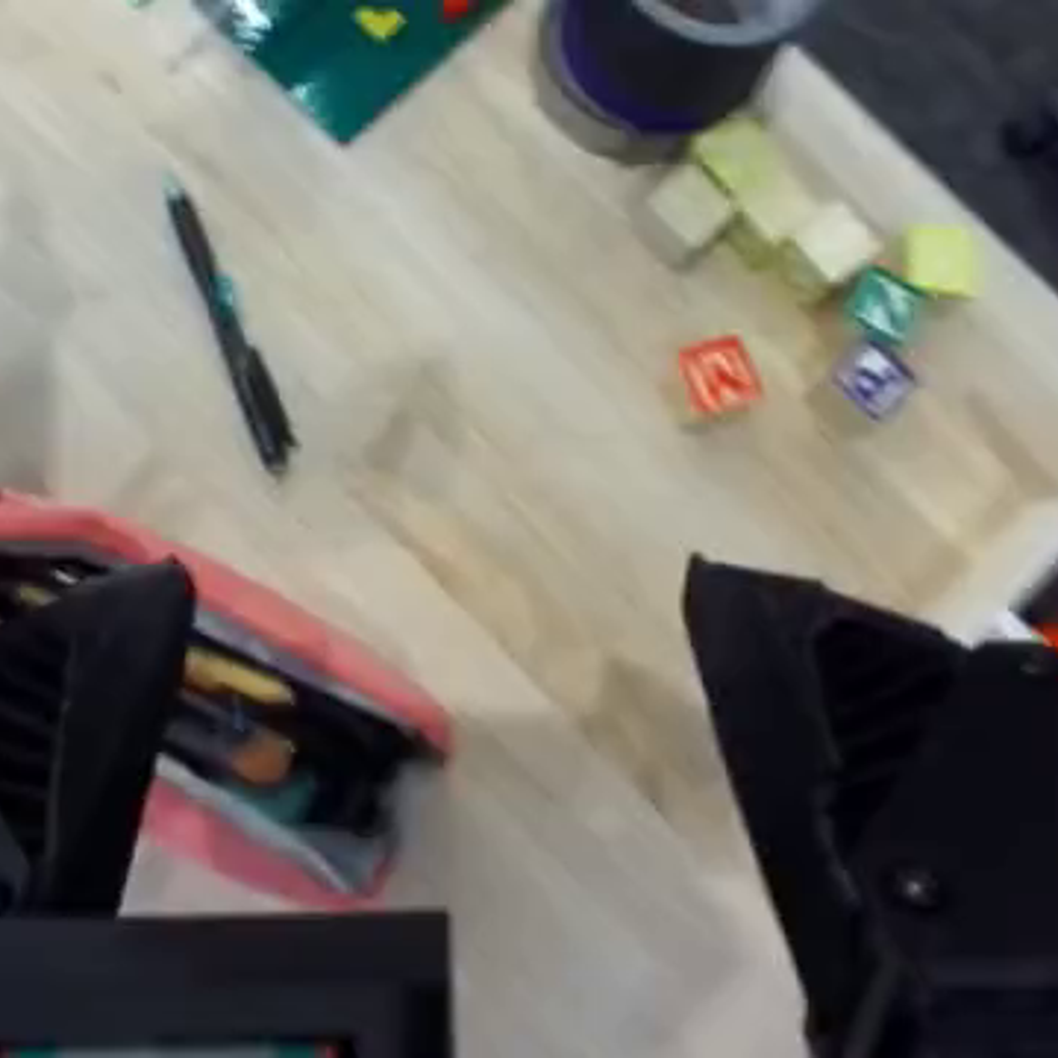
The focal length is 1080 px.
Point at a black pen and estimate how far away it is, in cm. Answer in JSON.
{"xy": [227, 324], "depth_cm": 47.1}
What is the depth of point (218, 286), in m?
0.472
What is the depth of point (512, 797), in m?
0.453
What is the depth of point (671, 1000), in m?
0.445
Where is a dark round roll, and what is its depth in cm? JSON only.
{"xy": [659, 60], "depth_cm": 43.4}
